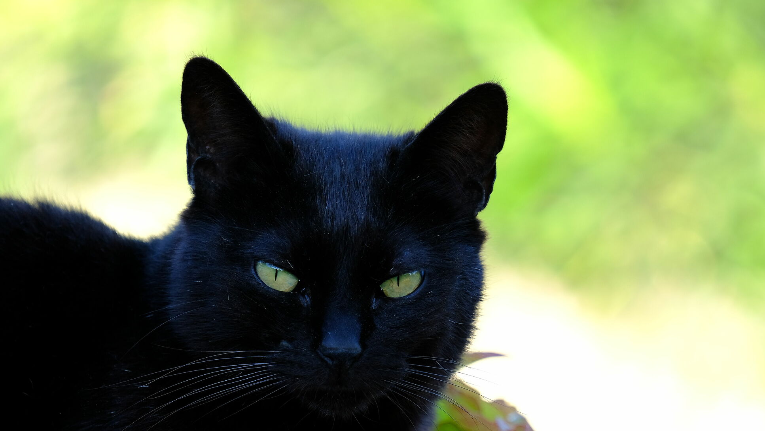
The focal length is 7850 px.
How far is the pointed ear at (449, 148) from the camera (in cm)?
260.0
